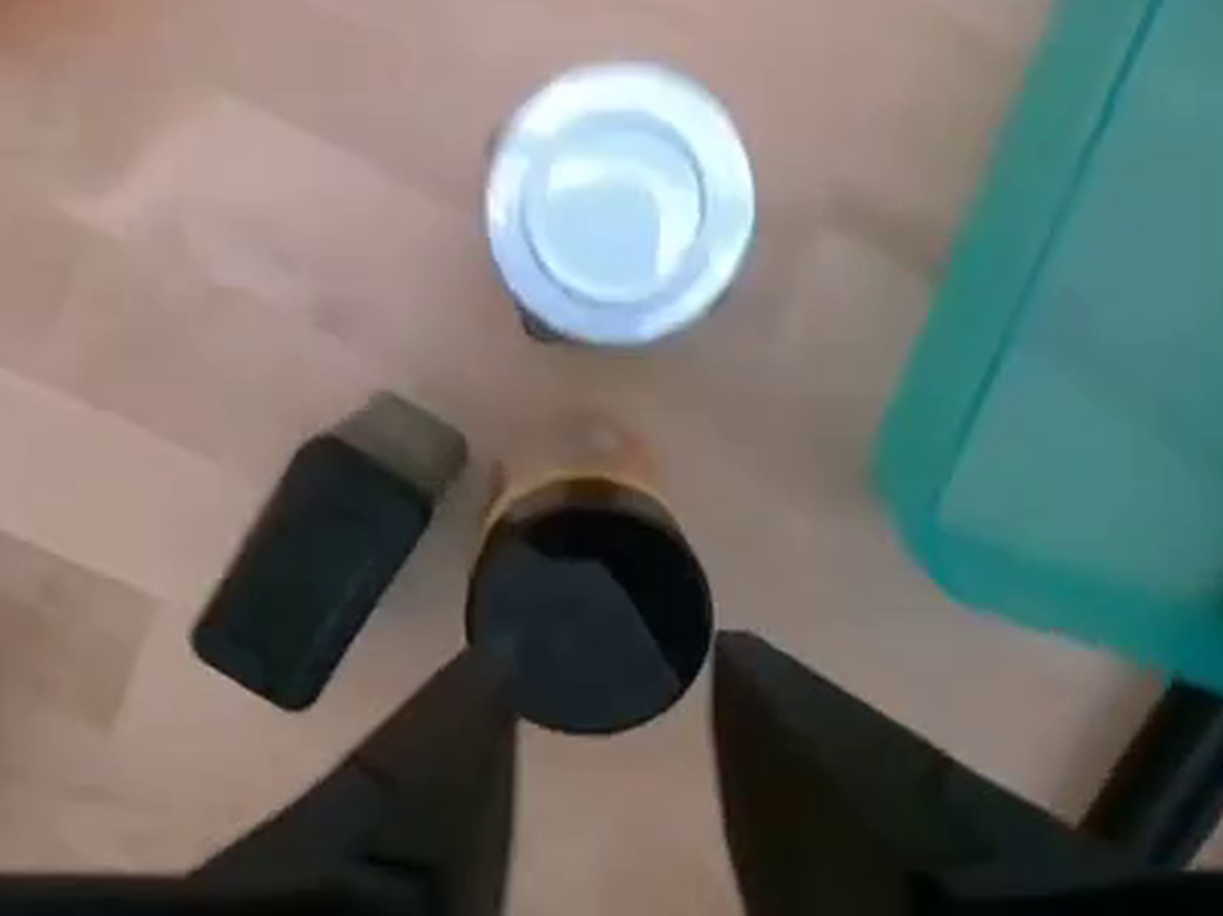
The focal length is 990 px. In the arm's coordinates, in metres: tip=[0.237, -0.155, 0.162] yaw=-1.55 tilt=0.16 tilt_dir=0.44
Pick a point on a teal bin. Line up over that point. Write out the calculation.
Teal bin: pixel (1188, 430)
Going straight down, the gripper lands at: (604, 529)
Offset right in the picture ≈ 0.163 m
Offset up in the picture ≈ 0.002 m
Picture right, in the arm's axes = (cos(yaw), sin(yaw)) = (cos(-1.55), sin(-1.55)) = (0.021, -1.000)
Picture up, in the arm's axes = (-sin(yaw), cos(yaw)) = (1.000, 0.021)
Move = offset right * picture right + offset up * picture up = 0.163 * (0.021, -1.000) + 0.002 * (1.000, 0.021) = (0.005, -0.163) m
Target = tip + move = (0.237, -0.155) + (0.005, -0.163) = (0.242, -0.318) m
Length of the move = sqrt(0.005^2 + (-0.163)^2) = 0.163 m
Lined up before moving (within 0.02 m)? 0.163 >= 0.02, so no
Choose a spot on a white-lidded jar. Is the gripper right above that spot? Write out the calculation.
White-lidded jar: pixel (619, 174)
Going straight down, the gripper lands at: (604, 529)
Offset right in the picture ≈ 0.001 m
Offset up in the picture ≈ 0.058 m
Picture right, in the arm's axes = (cos(yaw), sin(yaw)) = (cos(-1.55), sin(-1.55)) = (0.021, -1.000)
Picture up, in the arm's axes = (-sin(yaw), cos(yaw)) = (1.000, 0.021)
Move = offset right * picture right + offset up * picture up = 0.001 * (0.021, -1.000) + 0.058 * (1.000, 0.021) = (0.058, 0.000) m
Target = tip + move = (0.237, -0.155) + (0.058, 0.000) = (0.295, -0.155) m
Length of the move = sqrt(0.058^2 + 0.000^2) = 0.058 m
Lined up (within 0.02 m)? 0.058 >= 0.02, so no
